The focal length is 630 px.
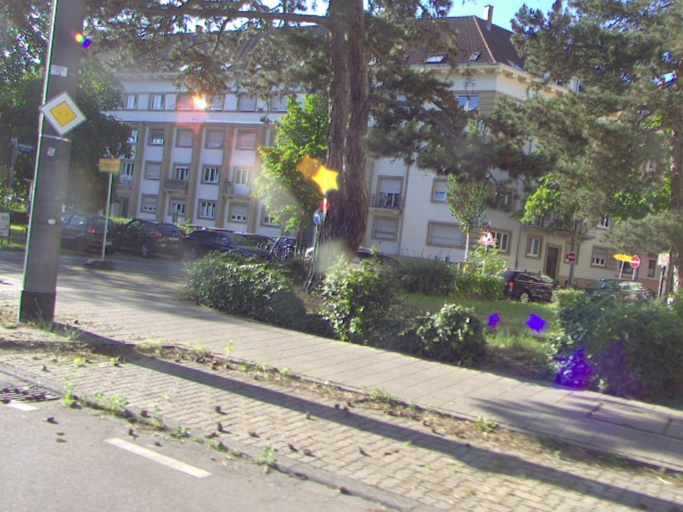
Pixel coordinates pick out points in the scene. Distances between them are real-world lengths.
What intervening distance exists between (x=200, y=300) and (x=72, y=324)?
11.9 feet

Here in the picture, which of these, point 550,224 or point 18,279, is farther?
point 550,224

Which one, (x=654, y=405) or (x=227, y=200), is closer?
(x=654, y=405)

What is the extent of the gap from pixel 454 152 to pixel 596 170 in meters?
11.9

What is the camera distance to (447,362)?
27.4 ft

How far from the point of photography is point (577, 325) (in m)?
7.49

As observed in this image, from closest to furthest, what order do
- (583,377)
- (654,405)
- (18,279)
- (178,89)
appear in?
(654,405) → (583,377) → (18,279) → (178,89)

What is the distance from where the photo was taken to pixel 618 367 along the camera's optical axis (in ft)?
23.4

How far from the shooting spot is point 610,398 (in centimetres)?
701

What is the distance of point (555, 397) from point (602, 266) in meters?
48.5

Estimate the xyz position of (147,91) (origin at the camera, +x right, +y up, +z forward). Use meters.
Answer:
(-18.31, 15.13, 62.49)

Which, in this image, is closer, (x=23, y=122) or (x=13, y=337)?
(x=13, y=337)

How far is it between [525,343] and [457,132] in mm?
4477

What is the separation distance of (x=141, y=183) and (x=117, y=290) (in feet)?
172

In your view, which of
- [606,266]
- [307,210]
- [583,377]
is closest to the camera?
[583,377]

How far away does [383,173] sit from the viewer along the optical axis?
48.8 meters

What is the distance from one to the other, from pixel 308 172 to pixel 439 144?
23.8 meters

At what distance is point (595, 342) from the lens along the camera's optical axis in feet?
23.9

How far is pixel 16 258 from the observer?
19821mm

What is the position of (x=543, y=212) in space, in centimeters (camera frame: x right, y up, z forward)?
(1336, 274, 4035)

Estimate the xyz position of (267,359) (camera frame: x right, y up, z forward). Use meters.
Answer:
(-0.88, -1.22, 7.76)

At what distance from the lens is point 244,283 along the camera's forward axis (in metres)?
10.6

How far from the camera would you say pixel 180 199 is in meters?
60.1
